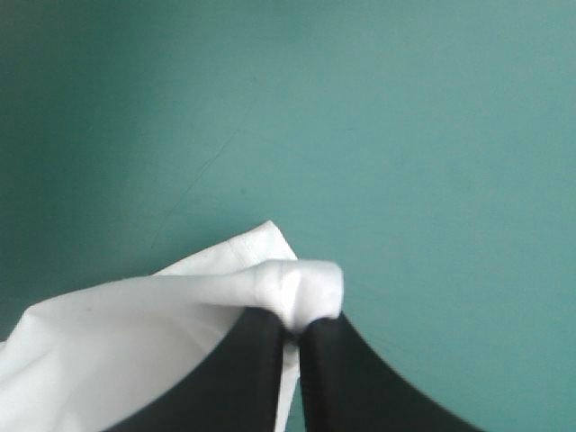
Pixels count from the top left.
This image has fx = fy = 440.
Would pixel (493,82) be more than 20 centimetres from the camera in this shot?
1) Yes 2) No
1) Yes
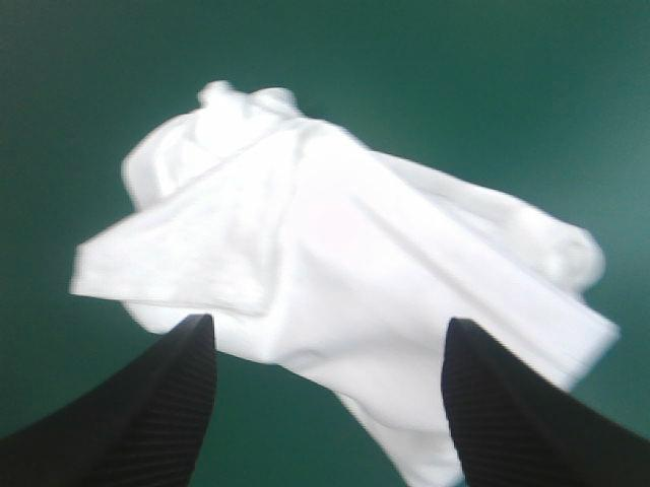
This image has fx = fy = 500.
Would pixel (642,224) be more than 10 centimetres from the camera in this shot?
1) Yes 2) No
1) Yes
